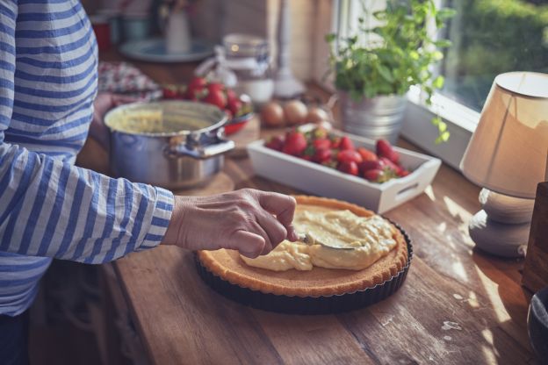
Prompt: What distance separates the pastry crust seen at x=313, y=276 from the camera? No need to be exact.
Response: ~5 ft

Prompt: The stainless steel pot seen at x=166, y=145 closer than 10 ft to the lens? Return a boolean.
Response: true

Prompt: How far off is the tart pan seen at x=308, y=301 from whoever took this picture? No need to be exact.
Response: ~5 ft

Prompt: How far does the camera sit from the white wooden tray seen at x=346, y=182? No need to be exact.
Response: ~6 ft

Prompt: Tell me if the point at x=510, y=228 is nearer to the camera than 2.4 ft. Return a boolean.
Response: false

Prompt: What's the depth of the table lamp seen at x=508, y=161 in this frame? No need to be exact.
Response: ~5 ft

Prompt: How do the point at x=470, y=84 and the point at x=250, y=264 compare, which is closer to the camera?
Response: the point at x=250, y=264

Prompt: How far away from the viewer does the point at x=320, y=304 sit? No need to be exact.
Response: ~5 ft

